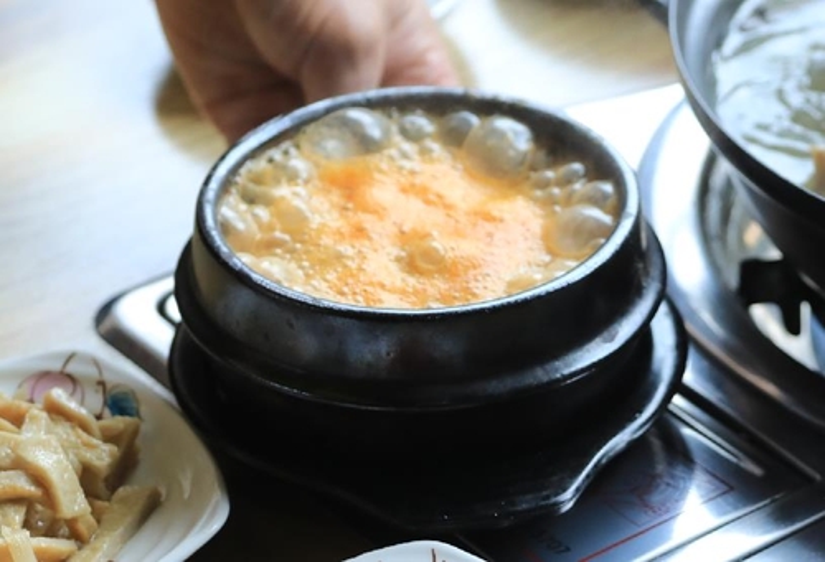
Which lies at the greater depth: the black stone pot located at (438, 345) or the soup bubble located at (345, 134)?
the soup bubble
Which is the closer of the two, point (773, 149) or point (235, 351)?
point (235, 351)
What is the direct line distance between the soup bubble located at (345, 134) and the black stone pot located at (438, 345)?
~4.9 inches
